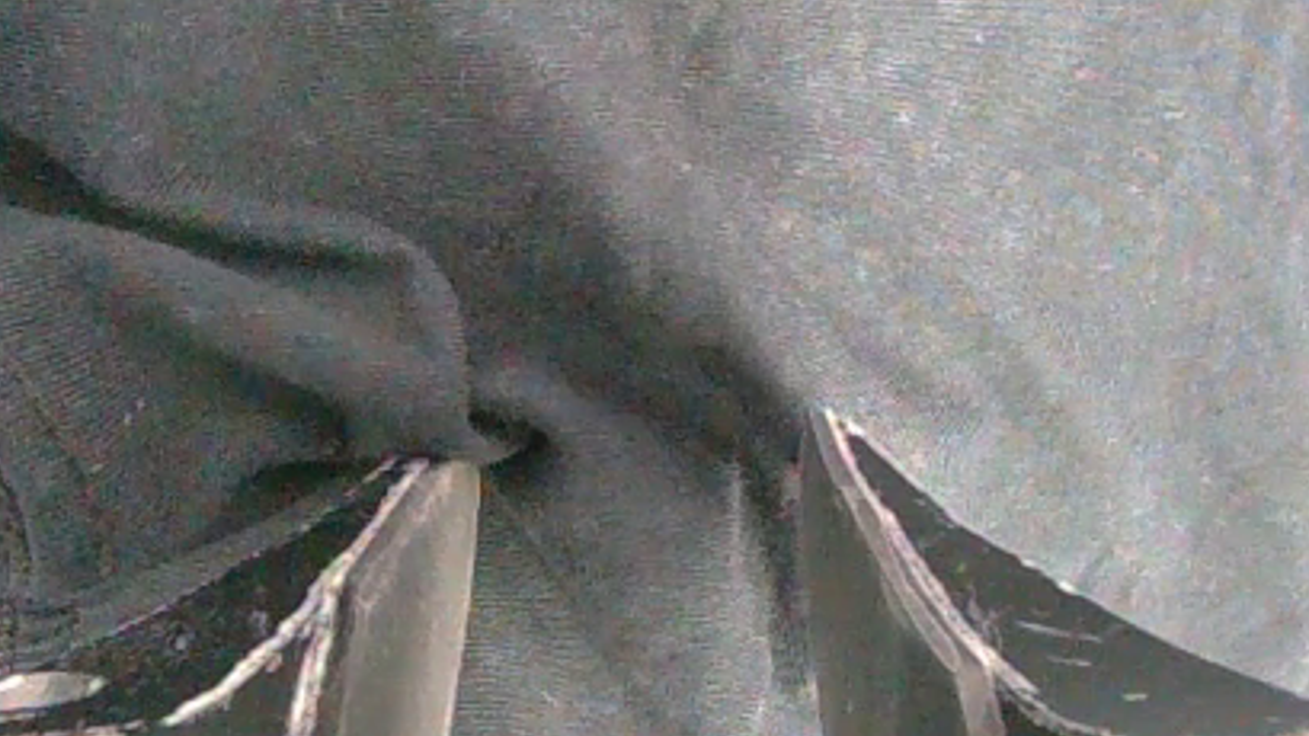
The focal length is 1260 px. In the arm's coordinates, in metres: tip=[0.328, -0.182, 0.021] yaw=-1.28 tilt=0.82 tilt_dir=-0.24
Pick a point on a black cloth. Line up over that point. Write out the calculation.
Black cloth: pixel (251, 4)
Where the gripper would land: (583, 428)
Offset right in the picture: about -0.038 m
Offset up in the picture: about 0.051 m
Picture right, in the arm's axes = (cos(yaw), sin(yaw)) = (cos(-1.28), sin(-1.28)) = (0.287, -0.958)
Picture up, in the arm's axes = (-sin(yaw), cos(yaw)) = (0.958, 0.287)
Move = offset right * picture right + offset up * picture up = -0.038 * (0.287, -0.958) + 0.051 * (0.958, 0.287) = (0.038, 0.051) m
New position = tip + move = (0.328, -0.182) + (0.038, 0.051) = (0.366, -0.131) m
Distance to move = sqrt(0.038^2 + 0.051^2) = 0.064 m
Lined up to begin with (within 0.02 m)? 0.064 >= 0.02, so no
